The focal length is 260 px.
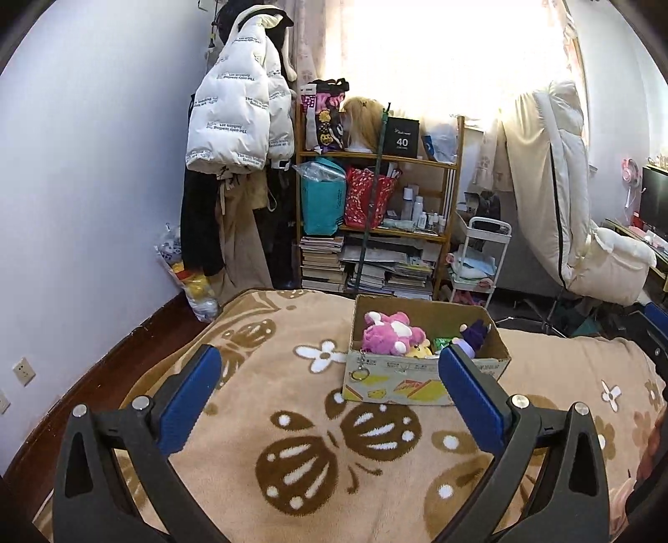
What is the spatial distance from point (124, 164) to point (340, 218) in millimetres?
982

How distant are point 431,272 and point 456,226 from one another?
0.819ft

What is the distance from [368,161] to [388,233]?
32.4cm

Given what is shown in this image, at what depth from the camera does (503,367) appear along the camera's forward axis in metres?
0.30

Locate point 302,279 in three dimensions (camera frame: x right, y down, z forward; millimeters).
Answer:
(-137, 35, 1257)

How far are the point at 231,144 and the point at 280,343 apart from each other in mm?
601

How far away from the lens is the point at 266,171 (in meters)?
1.07

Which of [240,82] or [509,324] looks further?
[509,324]

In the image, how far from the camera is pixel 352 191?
1.04 metres

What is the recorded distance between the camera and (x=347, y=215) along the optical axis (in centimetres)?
109.6

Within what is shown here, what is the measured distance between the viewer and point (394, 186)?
104.1 cm

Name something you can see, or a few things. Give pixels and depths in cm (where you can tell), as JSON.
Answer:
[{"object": "purple doll", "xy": [474, 336], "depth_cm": 35.6}, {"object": "wooden shelf", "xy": [412, 234], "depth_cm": 106.9}, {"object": "open cardboard box", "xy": [422, 386], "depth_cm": 32.5}, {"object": "pink plush", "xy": [390, 334], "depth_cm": 31.7}, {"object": "keyring", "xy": [360, 372]}, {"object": "small white cart", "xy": [480, 259], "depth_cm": 100.5}]

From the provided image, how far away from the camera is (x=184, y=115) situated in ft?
3.07

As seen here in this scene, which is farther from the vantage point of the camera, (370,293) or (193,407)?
(370,293)

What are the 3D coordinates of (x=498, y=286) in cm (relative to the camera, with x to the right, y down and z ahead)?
(102.7, 8.8, 133.1)

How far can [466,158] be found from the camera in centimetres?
106.9

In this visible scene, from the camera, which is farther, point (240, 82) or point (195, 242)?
point (195, 242)

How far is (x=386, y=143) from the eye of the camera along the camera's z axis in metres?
0.93
